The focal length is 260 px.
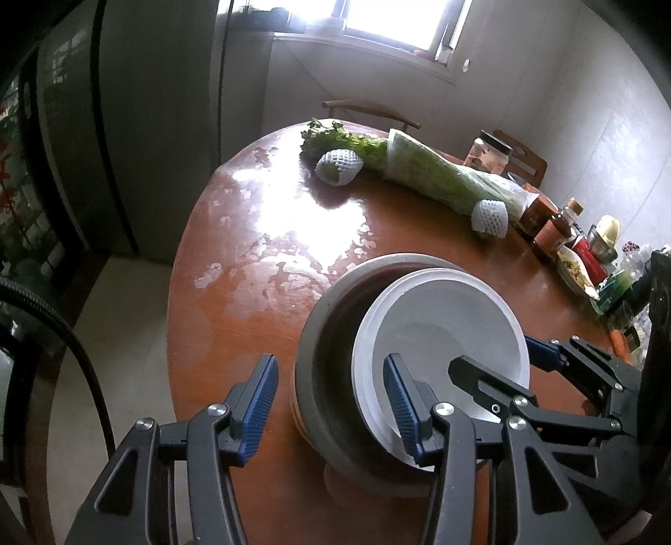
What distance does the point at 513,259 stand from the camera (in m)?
0.36

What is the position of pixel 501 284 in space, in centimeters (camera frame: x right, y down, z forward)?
(24.0, -1.1, 30.9)

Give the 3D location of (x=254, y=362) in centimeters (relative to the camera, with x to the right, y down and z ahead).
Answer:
(-5.8, 5.2, 18.0)

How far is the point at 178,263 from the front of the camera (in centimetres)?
21.3

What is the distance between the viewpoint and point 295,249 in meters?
0.26

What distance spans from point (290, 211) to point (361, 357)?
0.744 feet

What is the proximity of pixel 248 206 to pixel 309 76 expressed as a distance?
112.1 centimetres

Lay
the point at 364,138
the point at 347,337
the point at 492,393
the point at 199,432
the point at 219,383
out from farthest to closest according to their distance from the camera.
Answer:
the point at 364,138 > the point at 219,383 > the point at 347,337 > the point at 492,393 > the point at 199,432

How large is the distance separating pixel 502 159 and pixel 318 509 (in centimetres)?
69.5

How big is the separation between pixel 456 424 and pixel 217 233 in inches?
10.31

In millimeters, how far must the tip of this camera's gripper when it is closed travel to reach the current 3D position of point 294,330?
79

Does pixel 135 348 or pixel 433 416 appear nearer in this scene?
pixel 433 416

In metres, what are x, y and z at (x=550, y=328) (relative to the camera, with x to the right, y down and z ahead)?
(0.333, 0.055, 0.287)

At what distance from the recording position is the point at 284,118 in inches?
42.36

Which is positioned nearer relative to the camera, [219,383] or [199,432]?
[199,432]

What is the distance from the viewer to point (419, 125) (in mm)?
1014

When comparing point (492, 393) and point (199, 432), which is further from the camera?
point (492, 393)

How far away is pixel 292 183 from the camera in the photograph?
32.9cm

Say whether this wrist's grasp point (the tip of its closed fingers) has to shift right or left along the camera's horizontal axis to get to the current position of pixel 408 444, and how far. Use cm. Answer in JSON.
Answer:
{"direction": "right", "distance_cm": 2.6}

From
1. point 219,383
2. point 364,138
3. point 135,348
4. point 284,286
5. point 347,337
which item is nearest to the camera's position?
point 347,337

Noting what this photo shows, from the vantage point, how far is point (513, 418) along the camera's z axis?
65 millimetres

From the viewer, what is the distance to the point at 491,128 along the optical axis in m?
1.01

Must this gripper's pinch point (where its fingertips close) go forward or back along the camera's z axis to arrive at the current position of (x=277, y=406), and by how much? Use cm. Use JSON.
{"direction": "forward", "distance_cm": 3.5}

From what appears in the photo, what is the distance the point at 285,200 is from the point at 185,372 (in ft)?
0.76

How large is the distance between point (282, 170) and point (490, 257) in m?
0.34

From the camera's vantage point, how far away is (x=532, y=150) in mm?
1006

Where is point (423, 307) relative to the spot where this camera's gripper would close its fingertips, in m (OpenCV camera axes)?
(0.057, -0.026, 0.023)
